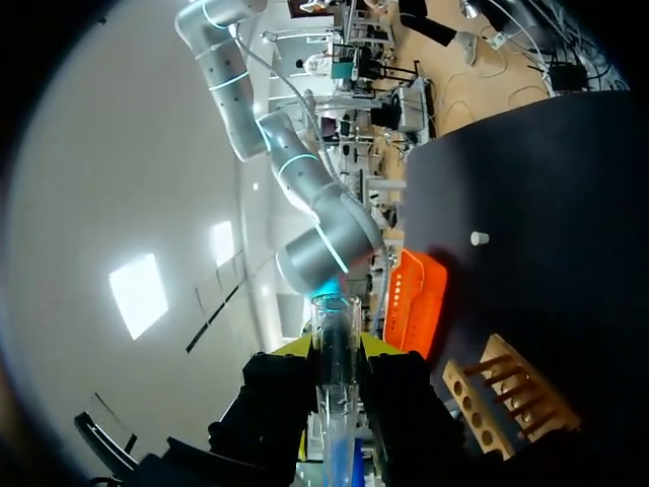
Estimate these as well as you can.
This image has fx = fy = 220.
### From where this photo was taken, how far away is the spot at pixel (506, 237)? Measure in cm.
24 cm

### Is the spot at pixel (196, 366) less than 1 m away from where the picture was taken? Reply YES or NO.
NO

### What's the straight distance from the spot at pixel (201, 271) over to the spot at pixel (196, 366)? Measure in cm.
120 cm

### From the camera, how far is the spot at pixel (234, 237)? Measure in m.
3.43 m

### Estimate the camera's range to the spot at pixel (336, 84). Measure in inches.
160 in

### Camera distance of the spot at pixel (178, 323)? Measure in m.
1.77 m

